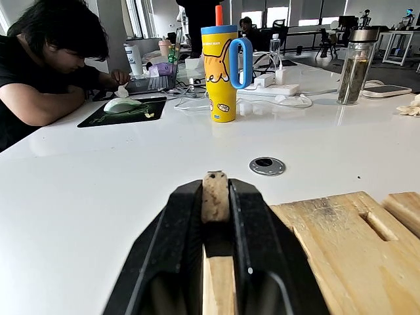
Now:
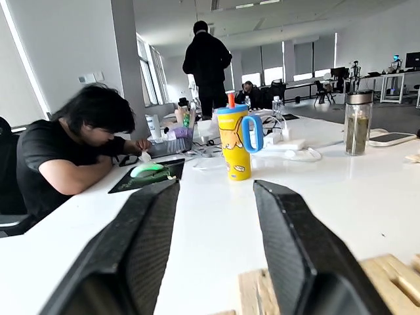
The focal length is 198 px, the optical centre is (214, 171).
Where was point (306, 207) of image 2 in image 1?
on the gripper
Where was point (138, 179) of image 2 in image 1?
[111, 114]
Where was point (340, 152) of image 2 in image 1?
[332, 101]
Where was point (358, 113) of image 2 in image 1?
[359, 55]
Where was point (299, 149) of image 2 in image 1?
[291, 94]
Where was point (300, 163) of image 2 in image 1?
[290, 108]
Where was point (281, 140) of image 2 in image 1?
[273, 84]
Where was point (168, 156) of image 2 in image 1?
[149, 94]
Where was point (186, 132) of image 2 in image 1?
[170, 69]
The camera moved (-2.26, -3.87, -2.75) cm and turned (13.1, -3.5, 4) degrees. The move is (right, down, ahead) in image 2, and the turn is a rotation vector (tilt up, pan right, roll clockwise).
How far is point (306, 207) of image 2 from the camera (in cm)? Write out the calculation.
Same point in image 1: it moves with the camera, so can't triangulate
Depth ≈ 6.7 cm
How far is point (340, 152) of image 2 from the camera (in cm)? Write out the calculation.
Same point in image 1: (332, 101)
Lens distortion: small
Without the rotation = (332, 101) rotated by (-13.1, 3.5, -4) degrees = (338, 139)
Parallax in y = 139 - 152 = -13 px
Pixels from centre = 139 - 171 = -32 px
Depth = (focal length × move down - pixels from centre × move ahead) / parallax = (198 × (-3.87) - (-32) × (-2.75)) / (-13) = (-766.26 - 88) / (-13) = -854.26 / (-13) = 65.7 cm
